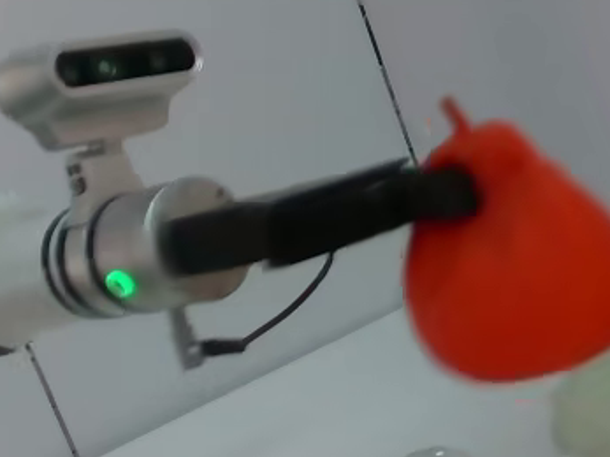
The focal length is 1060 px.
Q: How much depth separates pixel 359,392 from pixel 347,108? Give it in cm. Roughly is fine. Just the number.
A: 17
Q: Where along the depth axis is pixel 218,95, counting from the camera? Give it in cm. Roughly is fine. Just the number.
A: 96
Q: camera to pixel 101,385 distance pls
Give it in cm. Roughly is fine. Just the number.
A: 93
